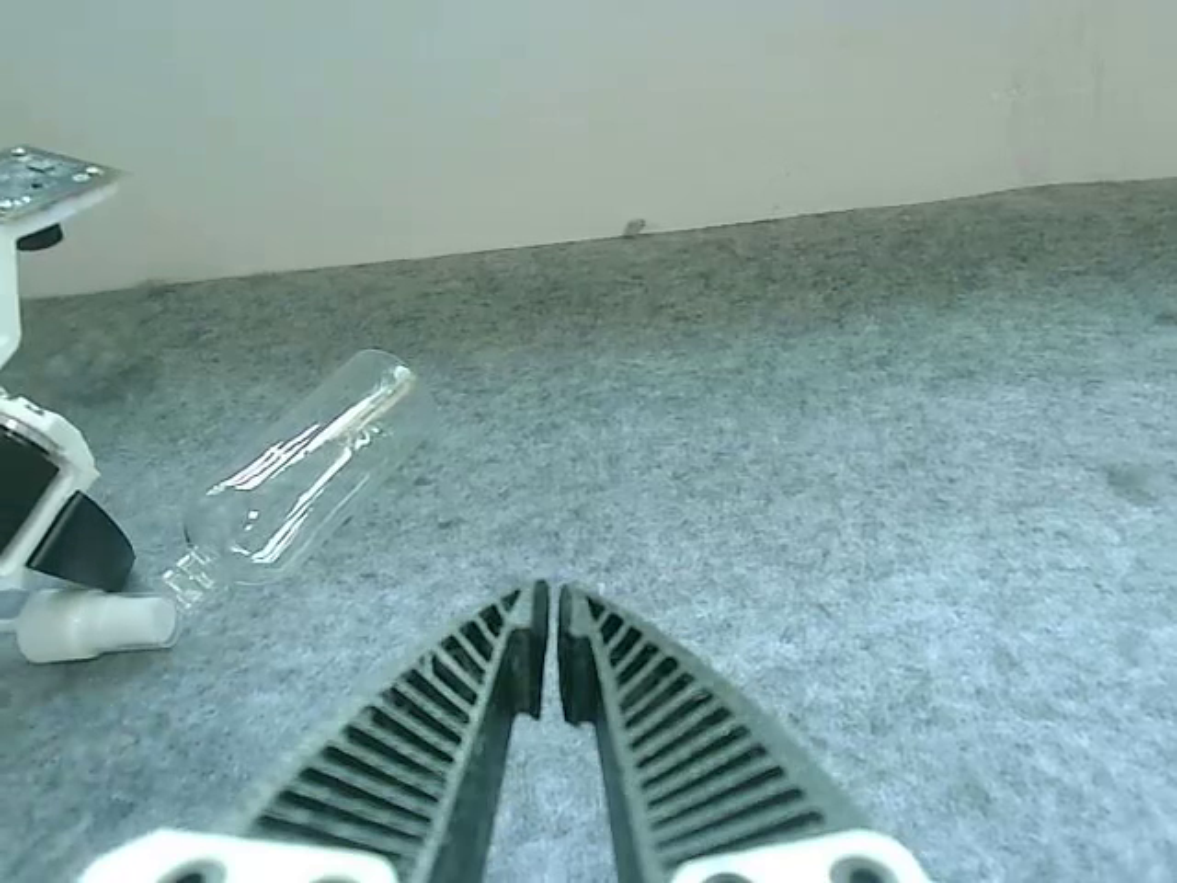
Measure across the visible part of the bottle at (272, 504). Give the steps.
Physical size ≈ 13.6 cm
Opposite edges: (176, 601), (409, 368)
Size in pixels = √((409 − 176)² + (601 − 368)²) = 330 px
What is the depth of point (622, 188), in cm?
43.1
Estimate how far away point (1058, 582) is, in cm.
24.4
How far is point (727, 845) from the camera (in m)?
0.079
